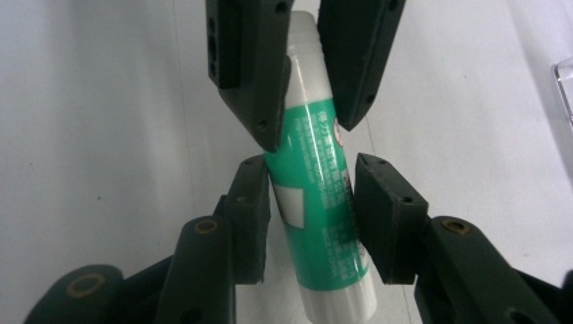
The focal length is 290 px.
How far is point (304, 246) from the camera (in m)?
0.079
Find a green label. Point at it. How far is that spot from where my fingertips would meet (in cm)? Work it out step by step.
Where the fingertips would meet: at (309, 178), depth ≈ 11.2 cm
Green label: at (307, 164), depth ≈ 7.6 cm
Ahead = object depth − fingertip depth = 7.6 − 11.2 = -3.6 cm
Right of the fingertips ≈ -0.3 cm
Down from the fingertips ≈ -0.6 cm
Total distance = √(ahead² + right² + down²) = √((-3.6)² + (-0.3)² + (-0.6)²) = 3.7 cm
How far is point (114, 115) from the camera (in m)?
0.119
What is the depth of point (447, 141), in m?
0.171
